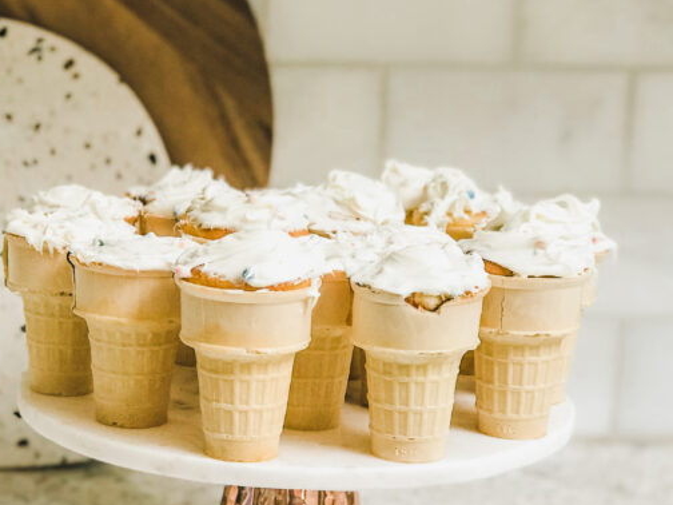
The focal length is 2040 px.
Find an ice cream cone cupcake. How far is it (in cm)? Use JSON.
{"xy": [414, 338], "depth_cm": 88.0}
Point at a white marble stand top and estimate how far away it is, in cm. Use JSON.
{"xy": [297, 446], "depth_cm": 91.7}
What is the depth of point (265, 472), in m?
0.876
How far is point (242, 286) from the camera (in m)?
0.867
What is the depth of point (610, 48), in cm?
124.2
